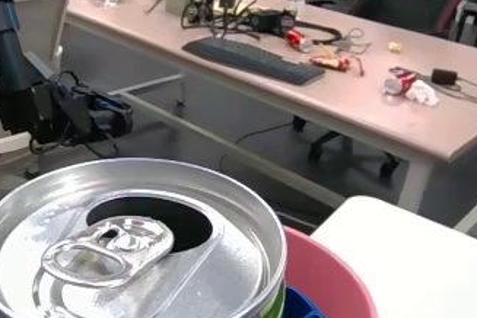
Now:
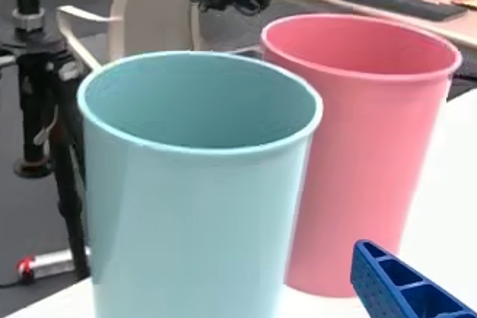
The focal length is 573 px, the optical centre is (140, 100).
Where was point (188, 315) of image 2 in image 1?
out of view
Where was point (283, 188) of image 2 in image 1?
out of view
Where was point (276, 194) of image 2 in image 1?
out of view
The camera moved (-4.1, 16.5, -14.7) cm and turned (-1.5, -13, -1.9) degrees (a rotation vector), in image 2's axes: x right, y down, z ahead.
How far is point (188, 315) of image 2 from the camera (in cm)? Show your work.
In image 1: out of view, so can't triangulate
Depth by eye ≈ 37.5 cm
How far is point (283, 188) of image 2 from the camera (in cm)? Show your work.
In image 1: out of view, so can't triangulate
Depth by eye ≈ 34.9 cm
